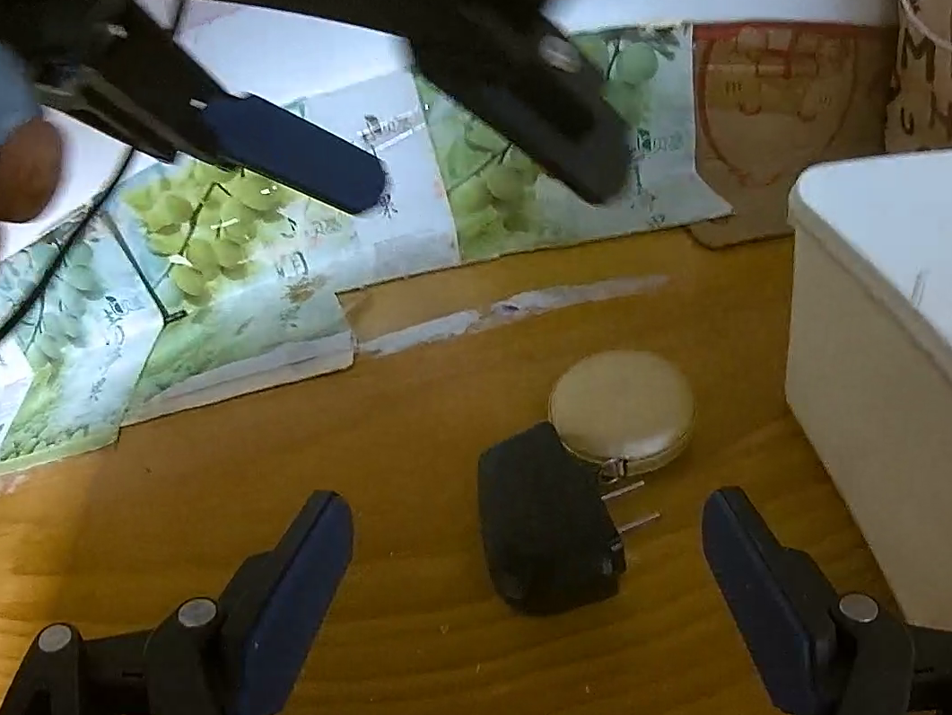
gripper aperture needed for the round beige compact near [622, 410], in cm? About 5.1 centimetres, judging by the image.
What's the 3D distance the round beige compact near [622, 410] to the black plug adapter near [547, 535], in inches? Straight line: 2.2 inches.
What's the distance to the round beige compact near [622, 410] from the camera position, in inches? It's 7.4 inches away.
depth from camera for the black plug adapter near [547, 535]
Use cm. It's roughly 14.7 centimetres from the lens.
